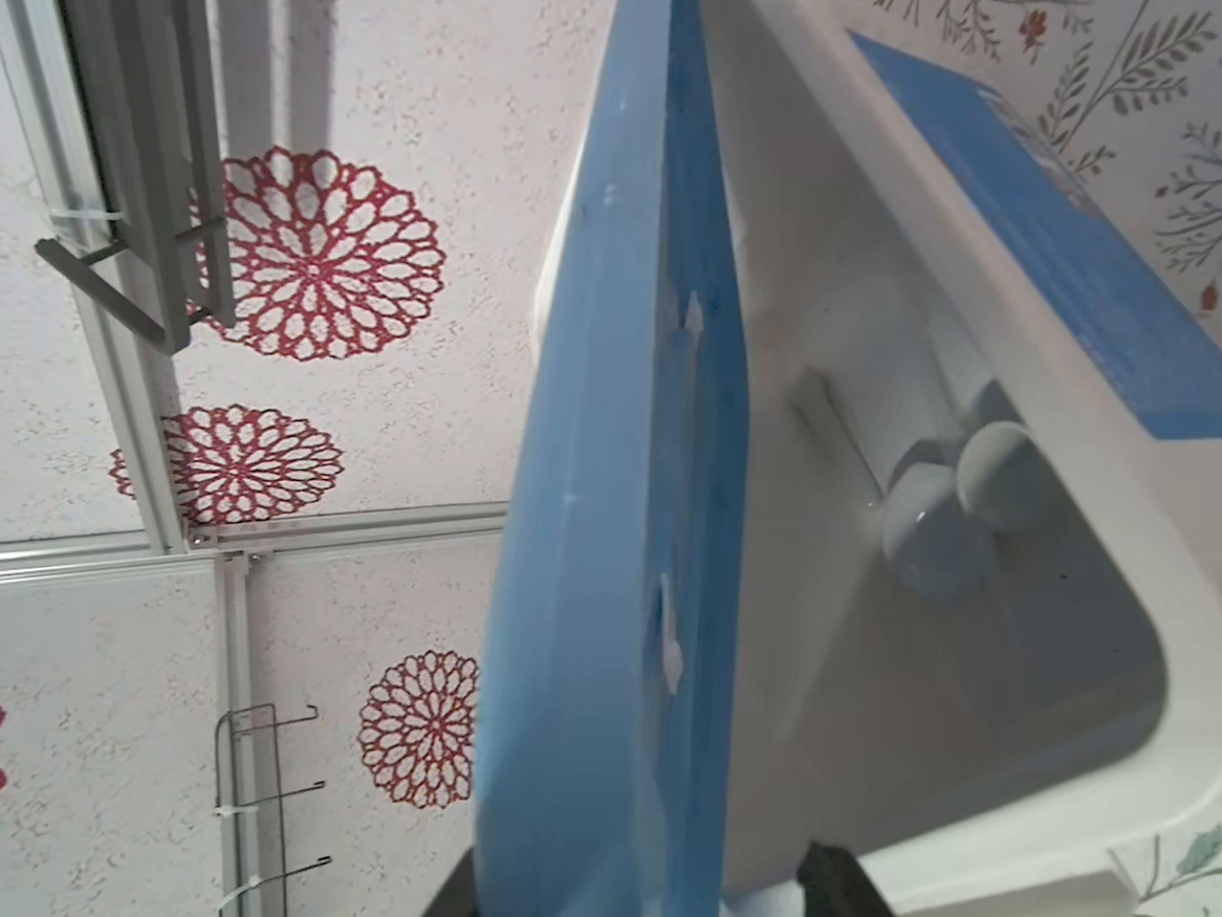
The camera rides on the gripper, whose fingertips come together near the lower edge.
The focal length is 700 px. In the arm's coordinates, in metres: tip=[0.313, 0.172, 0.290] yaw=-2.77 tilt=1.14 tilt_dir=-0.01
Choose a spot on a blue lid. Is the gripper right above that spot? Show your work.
Blue lid: at (601, 767)
Going straight down, the gripper lands at: (1131, 717)
Offset right in the image ≈ 0.017 m (measured parallel to the ground, though from here the point appears left of the landing spot)
Offset up in the image ≈ 0.028 m (measured parallel to the ground, though from here the point appears below the landing spot)
Image right, in the arm's axes = (cos(yaw), sin(yaw)) = (cos(-2.77), sin(-2.77)) = (-0.932, -0.363)
Image up, in the arm's axes = (-sin(yaw), cos(yaw)) = (0.363, -0.932)
Move = offset right × image right + offset up × image up = 0.017 × (-0.932, -0.363) + 0.028 × (0.363, -0.932) = (-0.006, -0.032) m
New position = tip + move = (0.313, 0.172) + (-0.006, -0.032) = (0.307, 0.140) m
Length of the move = √((-0.006)² + (-0.032)²) = 0.033 m
Lined up (within 0.02 m)? 0.033 ≥ 0.02, so no
